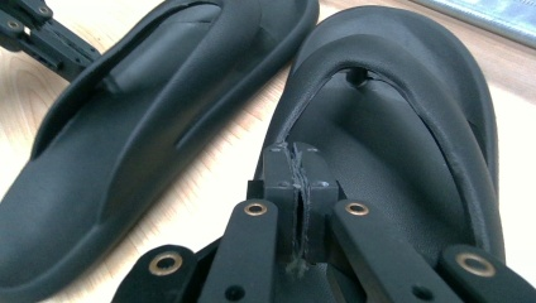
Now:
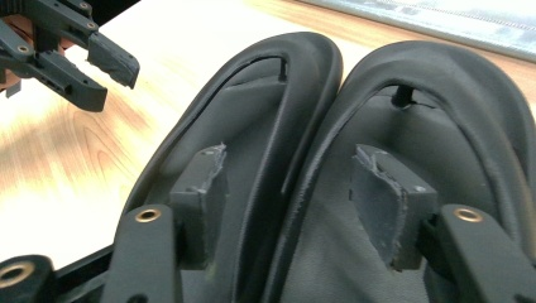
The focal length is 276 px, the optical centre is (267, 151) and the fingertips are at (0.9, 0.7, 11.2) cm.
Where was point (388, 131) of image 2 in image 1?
[348, 114]
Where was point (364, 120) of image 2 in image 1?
[321, 102]
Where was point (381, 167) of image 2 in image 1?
[302, 163]
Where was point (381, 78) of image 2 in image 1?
[332, 62]
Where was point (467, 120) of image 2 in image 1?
[427, 108]
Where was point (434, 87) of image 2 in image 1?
[391, 69]
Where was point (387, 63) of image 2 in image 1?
[339, 40]
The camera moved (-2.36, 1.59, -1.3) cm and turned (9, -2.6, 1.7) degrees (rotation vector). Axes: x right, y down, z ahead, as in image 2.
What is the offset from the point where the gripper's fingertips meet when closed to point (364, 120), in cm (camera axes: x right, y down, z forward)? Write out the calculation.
Match in image 1: (321, 102)
Lens distortion: small
Without the rotation = (321, 102) rotated by (-9, 2.6, -1.7) degrees = (332, 144)
Shift in x = 332 - 364 = -32 px
Pixels from centre = 332 - 267 = 65 px
Depth = (focal length × move right - pixels from centre × move ahead) / shift = (276 × (-2.36) - 65 × (-1.3)) / (-32) = (-651.36 - (-84.5)) / (-32) = -566.86 / (-32) = 17.7 cm
Right of the camera = (x - centre x) × depth / focal length = (364 - 267) × 17.7 / 276 = 6.2 cm
Down from the camera = (y - centre y) × depth / focal length = (120 - 151) × 17.7 / 276 = -2.0 cm
From the fingertips = (right, down, depth) - fingertips = (6.2, -2.0, 17.7) - (0.9, 0.7, 11.2) = (5.3, -2.7, 6.5) cm
Would the fingertips close on that exact spot? no
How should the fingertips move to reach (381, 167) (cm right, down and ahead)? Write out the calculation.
Match in image 1: (302, 163)
Lens distortion: small
Without the rotation = (302, 163) rotated by (-9, 2.6, -1.7) degrees = (317, 206)
Shift in x = 317 - 381 = -64 px
Pixels from centre = 317 - 267 = 50 px
Depth = (focal length × move right - pixels from centre × move ahead) / shift = (276 × (-2.36) - 50 × (-1.3)) / (-64) = (-651.36 - (-65)) / (-64) = -586.36 / (-64) = 9.2 cm
Right of the camera = (x - centre x) × depth / focal length = (381 - 267) × 9.2 / 276 = 3.8 cm
Down from the camera = (y - centre y) × depth / focal length = (167 - 151) × 9.2 / 276 = 0.5 cm
From the fingertips = (right, down, depth) - fingertips = (3.8, 0.5, 9.2) - (0.9, 0.7, 11.2) = (2.9, -0.2, -2.0) cm
Would the fingertips close on that exact spot? maybe
